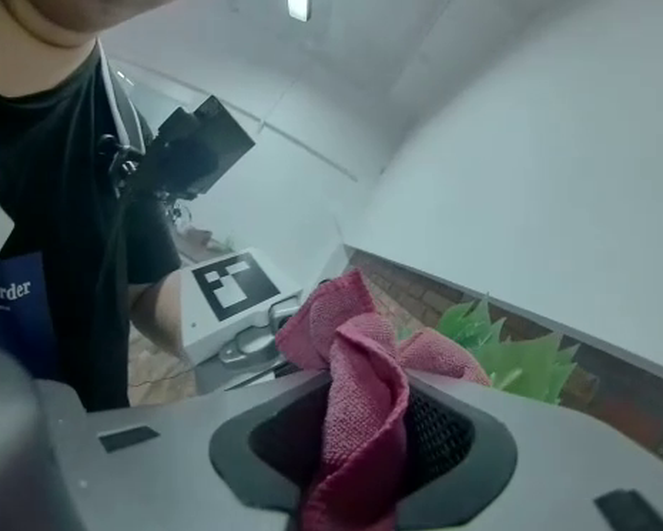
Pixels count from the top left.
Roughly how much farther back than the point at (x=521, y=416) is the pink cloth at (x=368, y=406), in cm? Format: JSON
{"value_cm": 3.8}
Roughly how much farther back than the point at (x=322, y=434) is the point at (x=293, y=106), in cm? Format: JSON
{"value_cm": 211.5}
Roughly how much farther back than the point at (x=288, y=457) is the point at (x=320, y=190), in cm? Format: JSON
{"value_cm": 230.7}
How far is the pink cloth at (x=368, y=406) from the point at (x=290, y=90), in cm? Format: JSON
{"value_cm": 301.5}
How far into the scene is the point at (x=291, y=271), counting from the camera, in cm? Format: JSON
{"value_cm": 250.0}
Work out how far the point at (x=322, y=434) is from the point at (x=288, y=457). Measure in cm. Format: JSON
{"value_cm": 2.3}
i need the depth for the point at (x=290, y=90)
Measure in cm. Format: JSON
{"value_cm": 216.4}
